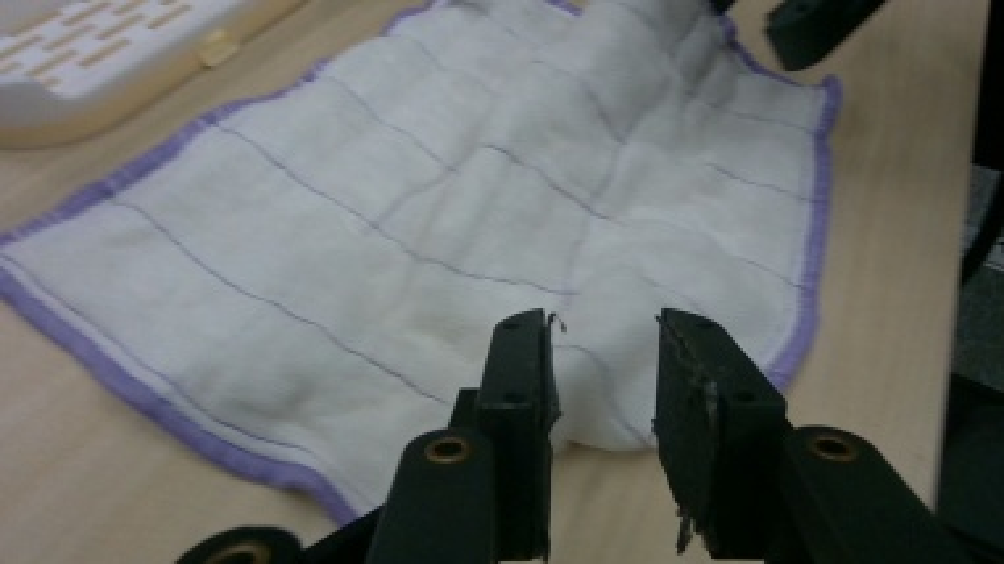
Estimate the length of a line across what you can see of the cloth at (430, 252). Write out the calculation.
True span ~ 28.4 cm
Edges: (60, 342), (826, 156)
Span in pixels = sqrt((826 - 60)**2 + (342 - 156)**2) = 788 px
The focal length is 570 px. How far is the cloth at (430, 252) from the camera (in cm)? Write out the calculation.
Distance from the camera = focal length * true span / span in pixels = 570 * 28.4 / 788 = 20.5 cm
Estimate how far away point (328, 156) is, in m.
0.217
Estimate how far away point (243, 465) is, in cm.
14.8
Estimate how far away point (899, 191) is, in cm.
24.1
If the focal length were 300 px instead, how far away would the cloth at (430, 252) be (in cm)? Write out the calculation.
Distance from the camera = focal length * true span / span in pixels = 300 * 28.4 / 788 = 10.8 cm
